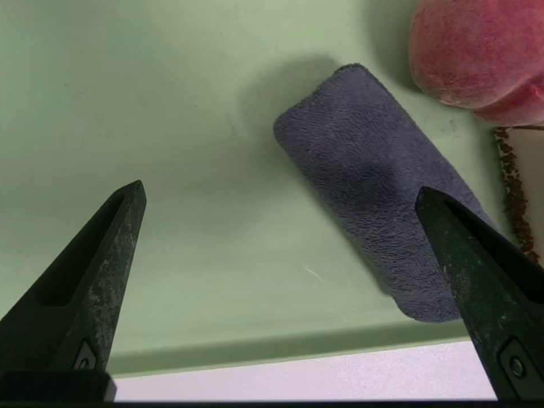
Question: How far is it from point (440, 362) over to the towel @ (370, 186), in millimetres? Answer in JSON.
Answer: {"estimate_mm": 137}

Question: Between point (327, 93) and point (491, 141), what's the distance, in millimetres? Answer in JSON.
Answer: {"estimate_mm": 106}

Question: what depth is the towel @ (370, 186) at
[millimetres] Answer in JSON.
Answer: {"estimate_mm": 147}

Question: What is the depth value of point (492, 56), in millimetres? Answer in JSON.
Answer: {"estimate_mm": 129}

Question: Between point (440, 362) and point (327, 93), what's closest to the camera? Answer in JSON.
Answer: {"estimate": "point (327, 93)"}

Question: How far from the camera would you say point (46, 296) is, in millimetres? Answer in JSON.
Answer: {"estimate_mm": 74}

Question: distance from camera to point (395, 379), in millimetres? Answer in JSON.
Answer: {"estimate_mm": 218}

Question: How much extra depth does point (491, 141) have over point (379, 120), in millimetres? Answer in JSON.
Answer: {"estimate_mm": 51}

